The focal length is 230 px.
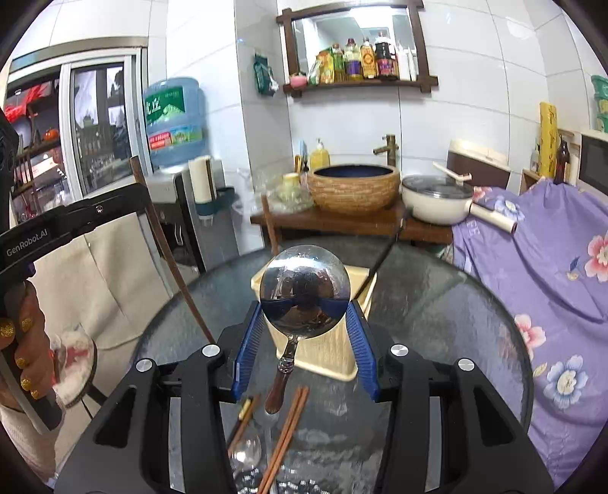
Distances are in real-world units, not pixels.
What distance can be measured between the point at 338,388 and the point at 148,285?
1.121 metres

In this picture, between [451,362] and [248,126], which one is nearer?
[451,362]

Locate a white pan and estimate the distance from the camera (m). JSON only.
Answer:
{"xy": [437, 201], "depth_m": 0.659}

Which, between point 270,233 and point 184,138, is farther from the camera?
point 184,138

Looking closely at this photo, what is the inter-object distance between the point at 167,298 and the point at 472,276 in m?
1.371

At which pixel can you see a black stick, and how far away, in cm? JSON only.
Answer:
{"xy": [387, 247], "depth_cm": 26.6}

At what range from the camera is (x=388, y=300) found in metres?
0.451

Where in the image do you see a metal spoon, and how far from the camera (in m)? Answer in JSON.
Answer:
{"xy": [304, 288], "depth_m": 0.115}

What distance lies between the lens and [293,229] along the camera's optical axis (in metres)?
1.008

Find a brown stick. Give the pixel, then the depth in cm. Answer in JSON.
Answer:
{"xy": [270, 231], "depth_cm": 31.2}

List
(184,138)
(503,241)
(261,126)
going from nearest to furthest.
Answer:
(503,241), (184,138), (261,126)

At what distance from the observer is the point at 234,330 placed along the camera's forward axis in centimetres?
9.2

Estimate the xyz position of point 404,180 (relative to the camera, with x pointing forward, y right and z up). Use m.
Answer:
(0.801, 0.378, 0.244)

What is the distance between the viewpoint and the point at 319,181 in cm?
84.7

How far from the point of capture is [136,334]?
928 mm

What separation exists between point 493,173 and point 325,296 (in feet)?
3.262

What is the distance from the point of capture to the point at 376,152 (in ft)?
3.120

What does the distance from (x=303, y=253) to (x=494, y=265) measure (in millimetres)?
737

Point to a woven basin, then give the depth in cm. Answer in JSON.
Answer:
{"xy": [353, 188], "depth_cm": 78.4}

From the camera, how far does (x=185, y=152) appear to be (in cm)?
84.1

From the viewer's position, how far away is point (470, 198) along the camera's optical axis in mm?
631

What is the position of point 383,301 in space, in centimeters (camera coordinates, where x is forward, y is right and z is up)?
(45.3, 16.3, -11.5)

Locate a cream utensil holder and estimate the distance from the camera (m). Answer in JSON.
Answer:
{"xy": [330, 357], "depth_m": 0.293}
